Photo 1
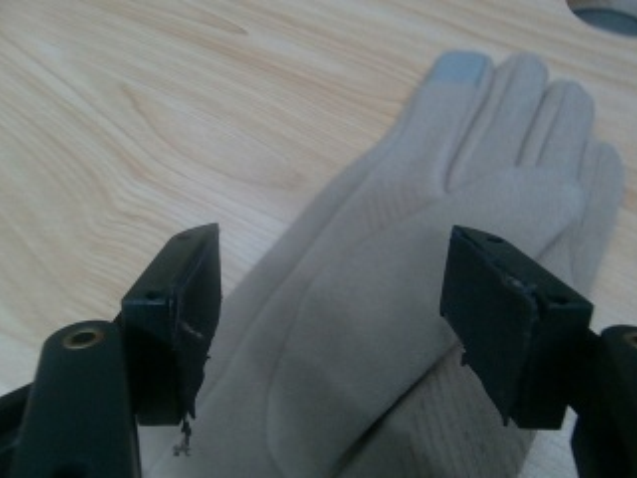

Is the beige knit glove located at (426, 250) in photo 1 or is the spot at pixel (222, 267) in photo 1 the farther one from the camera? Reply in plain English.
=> Of the beige knit glove located at (426, 250) in photo 1 and the spot at pixel (222, 267) in photo 1, the one farther from the camera is the spot at pixel (222, 267) in photo 1.
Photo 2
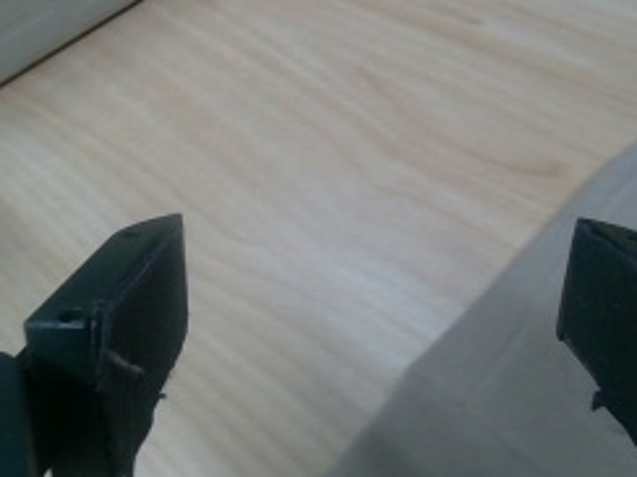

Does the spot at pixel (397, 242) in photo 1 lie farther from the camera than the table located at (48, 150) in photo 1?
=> no
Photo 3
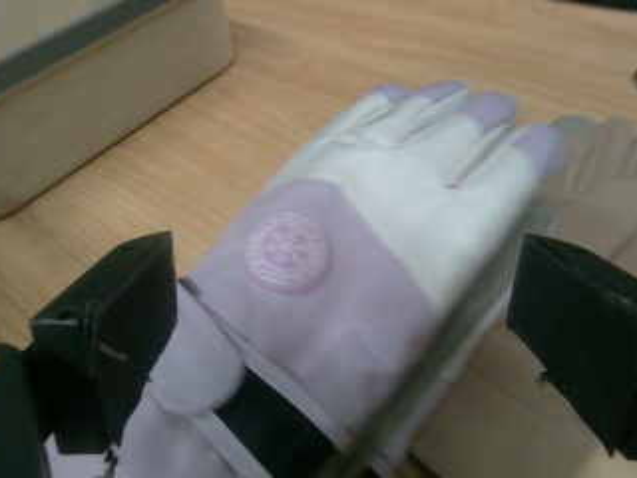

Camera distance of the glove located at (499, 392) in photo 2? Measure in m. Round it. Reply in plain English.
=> By my estimate, the glove located at (499, 392) in photo 2 is 0.16 metres from the camera.
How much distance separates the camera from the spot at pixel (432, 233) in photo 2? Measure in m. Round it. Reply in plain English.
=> The distance from the camera to the spot at pixel (432, 233) in photo 2 comes out to 0.20 metres.
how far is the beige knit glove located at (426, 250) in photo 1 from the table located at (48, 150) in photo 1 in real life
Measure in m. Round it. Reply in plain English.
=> The direct distance between the table located at (48, 150) in photo 1 and the beige knit glove located at (426, 250) in photo 1 works out to 0.15 metres.
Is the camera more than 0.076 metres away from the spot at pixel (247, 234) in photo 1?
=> yes
